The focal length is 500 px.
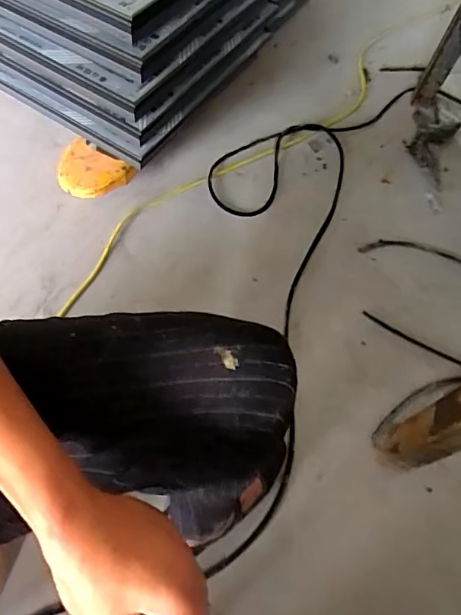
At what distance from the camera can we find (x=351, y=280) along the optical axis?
1.07 metres

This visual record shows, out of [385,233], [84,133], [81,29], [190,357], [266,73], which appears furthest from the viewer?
[266,73]

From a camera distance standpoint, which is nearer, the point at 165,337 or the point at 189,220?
the point at 165,337

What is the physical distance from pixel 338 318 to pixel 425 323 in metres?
0.17

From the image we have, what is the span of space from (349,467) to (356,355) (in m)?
0.20

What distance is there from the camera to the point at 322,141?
121.9cm

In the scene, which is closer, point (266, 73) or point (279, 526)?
point (279, 526)

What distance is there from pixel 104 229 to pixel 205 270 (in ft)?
0.75

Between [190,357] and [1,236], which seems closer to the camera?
[190,357]

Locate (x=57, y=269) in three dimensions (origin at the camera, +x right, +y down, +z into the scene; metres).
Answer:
(-0.365, -0.078, 1.021)

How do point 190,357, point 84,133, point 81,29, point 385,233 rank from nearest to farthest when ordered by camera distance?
1. point 190,357
2. point 81,29
3. point 84,133
4. point 385,233

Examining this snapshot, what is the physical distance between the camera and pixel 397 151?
1.23 metres

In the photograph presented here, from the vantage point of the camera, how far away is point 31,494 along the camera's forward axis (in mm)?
310

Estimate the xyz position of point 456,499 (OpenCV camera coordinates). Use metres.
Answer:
(0.351, 0.293, 0.921)

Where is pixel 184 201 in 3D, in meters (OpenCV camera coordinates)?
(-0.102, -0.237, 1.089)

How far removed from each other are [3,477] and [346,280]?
854 millimetres

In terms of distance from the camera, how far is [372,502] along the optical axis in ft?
2.93

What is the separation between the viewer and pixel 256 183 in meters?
1.13

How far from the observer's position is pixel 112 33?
732mm

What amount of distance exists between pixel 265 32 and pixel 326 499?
985 mm

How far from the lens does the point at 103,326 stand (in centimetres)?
42.4

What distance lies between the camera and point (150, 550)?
333 millimetres

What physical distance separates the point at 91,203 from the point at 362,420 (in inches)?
25.85
